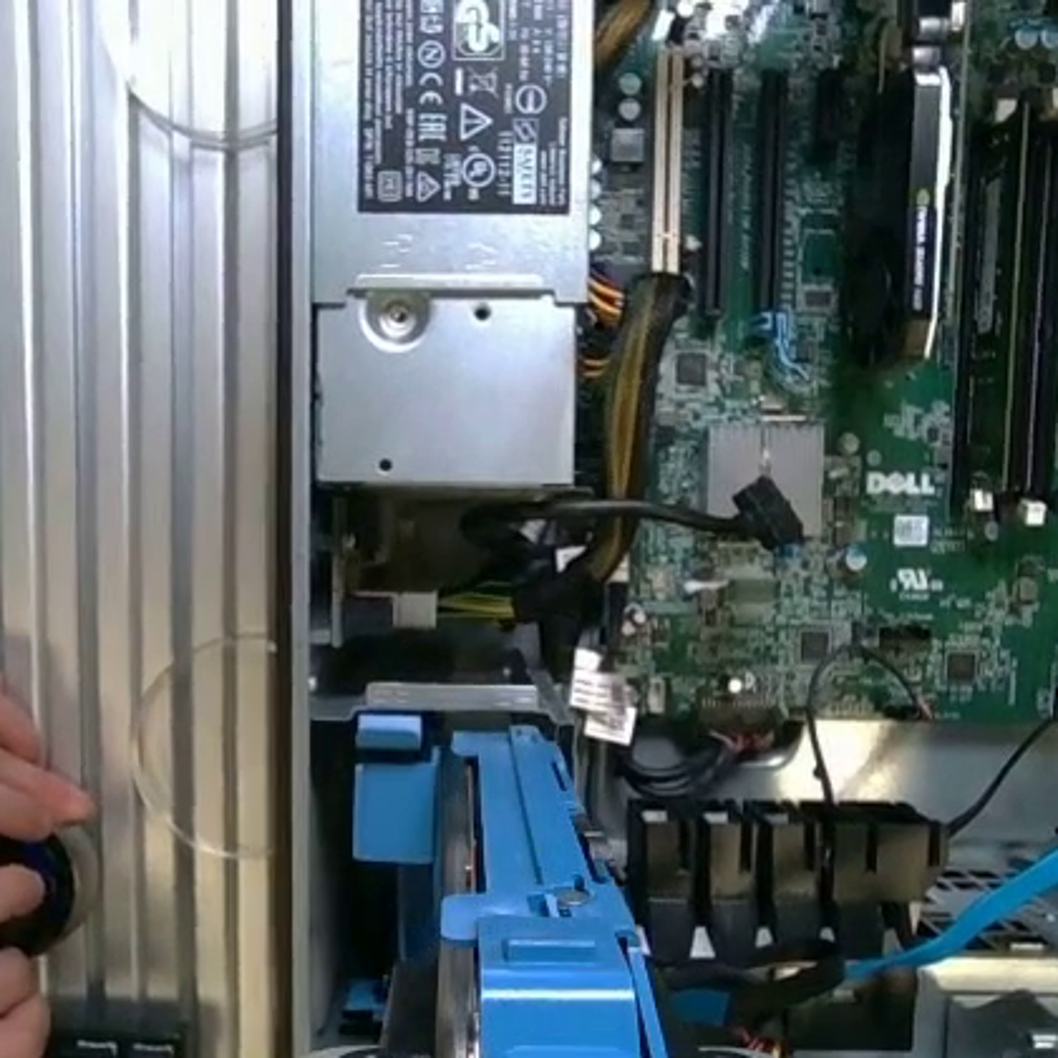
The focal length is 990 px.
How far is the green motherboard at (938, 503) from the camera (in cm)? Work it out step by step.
Real size ~ 21.4 cm
Opposite edges: (938, 132), (938, 714)
Apparent size = 714 - 132 = 582 px
Depth = focal length * real size / apparent size = 990 * 21.4 / 582 = 36.4 cm
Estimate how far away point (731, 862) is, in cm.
32.4
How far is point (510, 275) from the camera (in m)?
0.237
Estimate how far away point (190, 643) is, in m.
0.421
